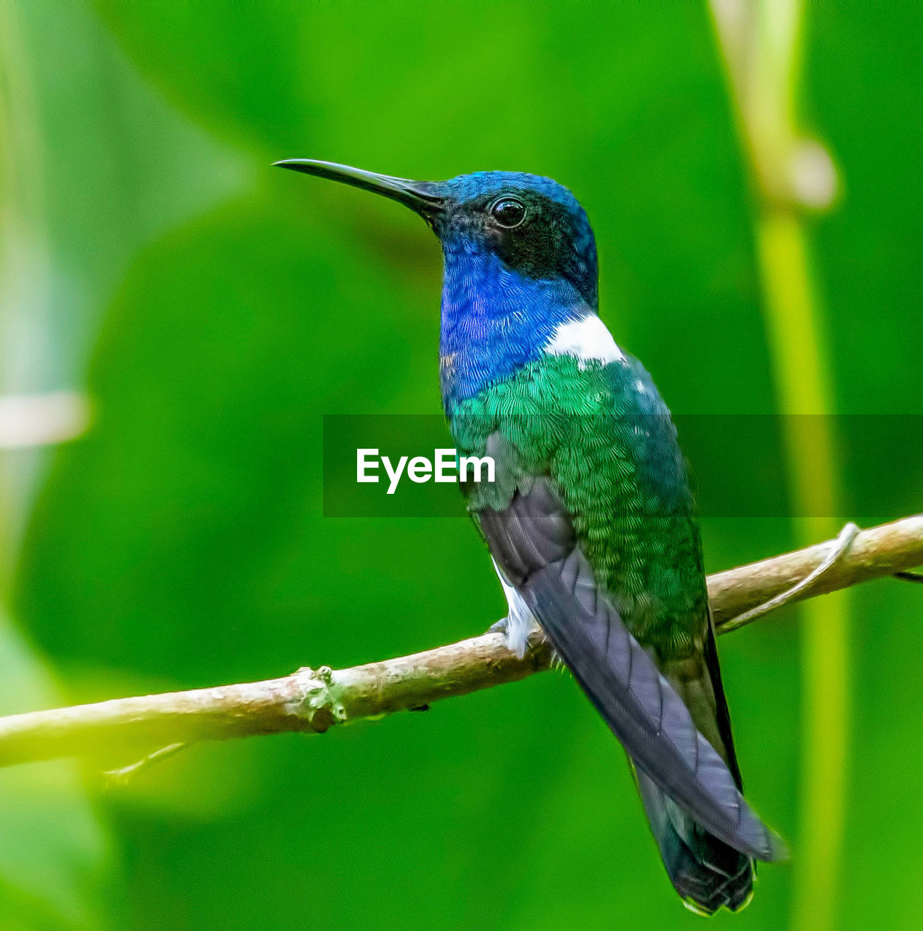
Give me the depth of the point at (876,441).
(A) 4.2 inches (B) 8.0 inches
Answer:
B
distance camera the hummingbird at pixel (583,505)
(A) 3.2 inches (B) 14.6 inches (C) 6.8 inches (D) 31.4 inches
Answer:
C
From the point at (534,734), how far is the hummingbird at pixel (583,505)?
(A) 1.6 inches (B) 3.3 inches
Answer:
A
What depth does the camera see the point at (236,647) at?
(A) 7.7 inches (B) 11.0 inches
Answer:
A
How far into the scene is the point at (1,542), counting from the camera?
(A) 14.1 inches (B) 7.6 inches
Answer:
B
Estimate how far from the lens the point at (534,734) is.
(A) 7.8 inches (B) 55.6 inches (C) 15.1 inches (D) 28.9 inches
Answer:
A
